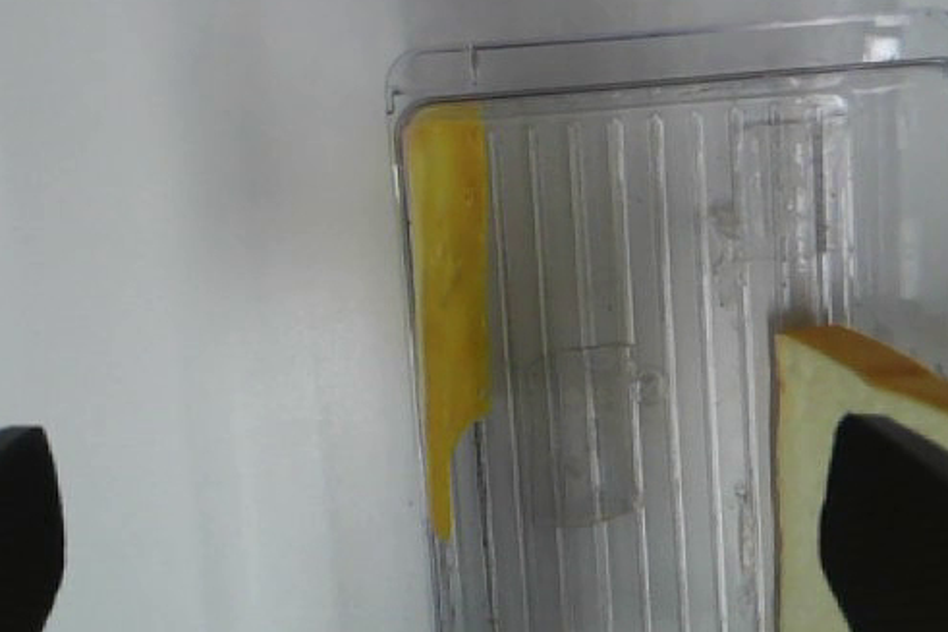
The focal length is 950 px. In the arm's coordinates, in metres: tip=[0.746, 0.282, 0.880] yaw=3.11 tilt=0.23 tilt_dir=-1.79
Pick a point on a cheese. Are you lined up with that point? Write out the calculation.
Cheese: pixel (450, 302)
Where the gripper would land: (410, 275)
Error right in the picture ≈ 0.010 m
Error up in the picture ≈ -0.003 m
Picture right, in the arm's axes = (cos(yaw), sin(yaw)) = (cos(3.11), sin(3.11)) = (-1.000, 0.032)
Picture up, in the arm's axes = (-sin(yaw), cos(yaw)) = (-0.032, -1.000)
Move = error right × picture right + error up × picture up = 0.010 × (-1.000, 0.032) + (-0.003) × (-0.032, -1.000) = (-0.010, 0.003) m
Target = tip + move = (0.746, 0.282) + (-0.010, 0.003) = (0.736, 0.285) m
Length of the move = √((-0.010)² + 0.003²) = 0.010 m
Lined up (within 0.02 m)? 0.010 < 0.02, so yes
